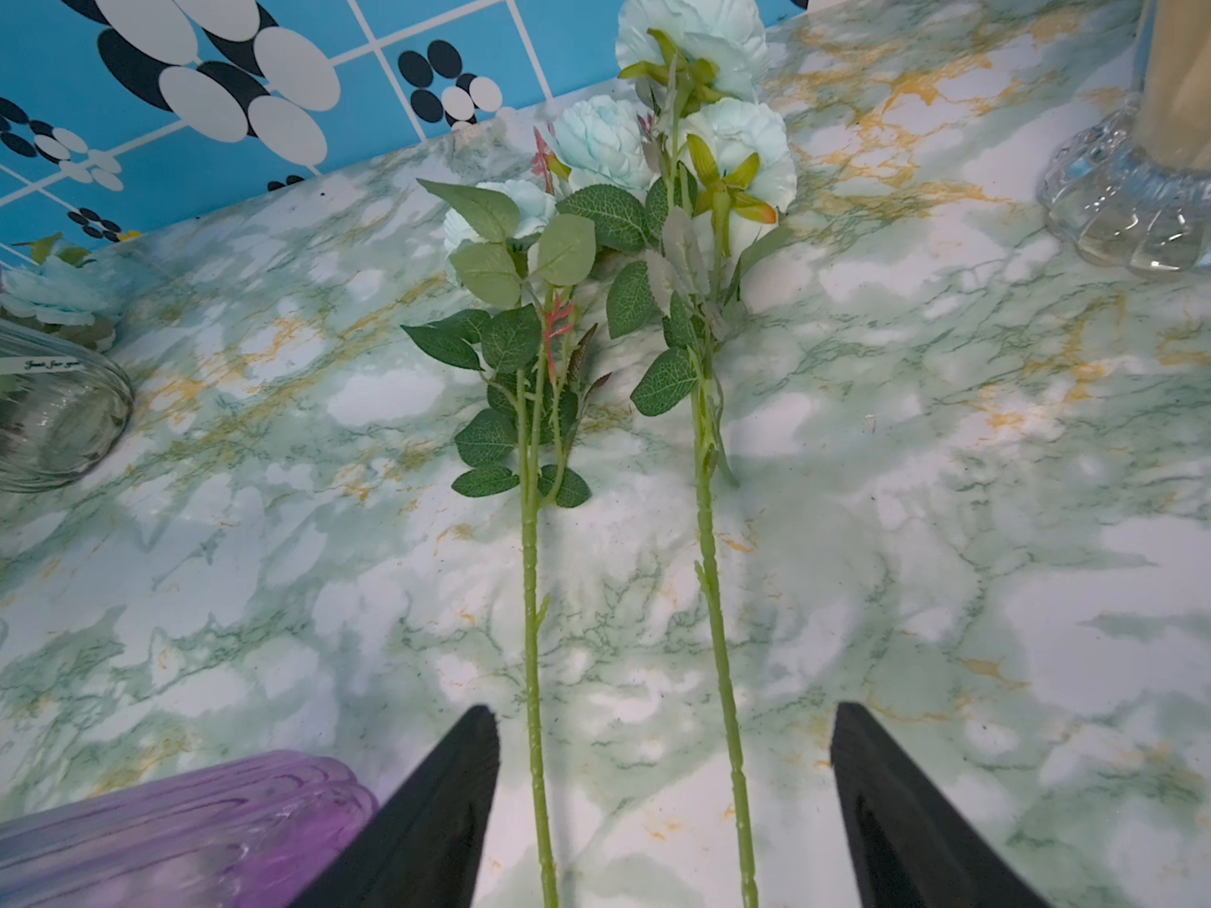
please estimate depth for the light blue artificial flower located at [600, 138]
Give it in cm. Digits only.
27
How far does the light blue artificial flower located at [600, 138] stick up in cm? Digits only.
7
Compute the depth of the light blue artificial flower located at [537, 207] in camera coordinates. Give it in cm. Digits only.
27
